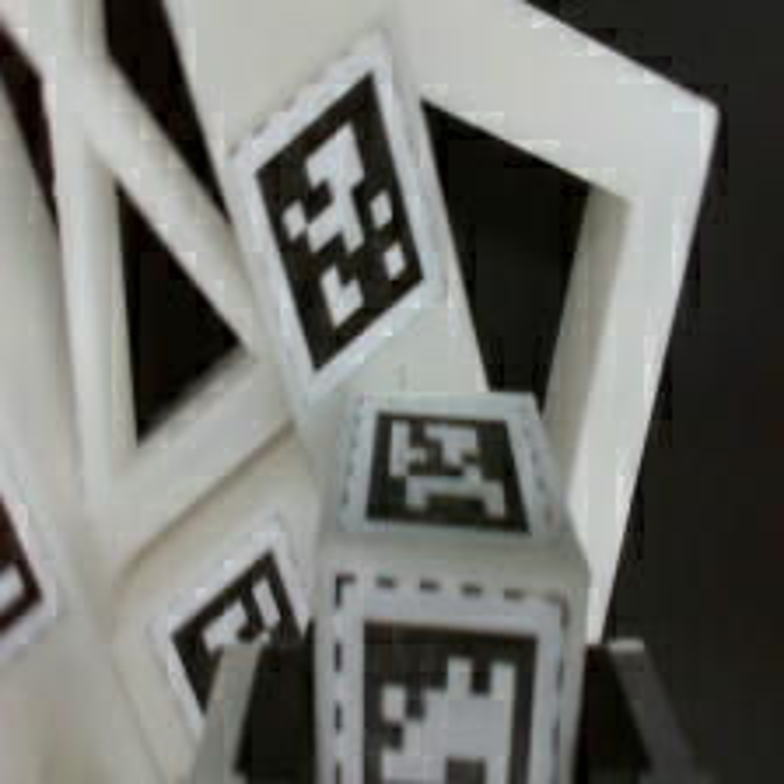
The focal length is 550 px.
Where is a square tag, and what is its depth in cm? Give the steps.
Location: (344, 243)
Edges: (254, 236), (421, 200)
Span in pixels = sqrt((421 - 254)**2 + (236 - 200)**2) = 171 px
Physical span ~ 2.6 cm
Depth = focal length * physical span / span in pixels = 550 * 2.6 / 171 = 8.4 cm
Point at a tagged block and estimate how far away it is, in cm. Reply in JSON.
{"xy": [453, 575], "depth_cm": 6.1}
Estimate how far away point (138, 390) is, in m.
0.188
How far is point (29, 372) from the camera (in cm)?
9.2
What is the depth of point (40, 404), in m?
0.093
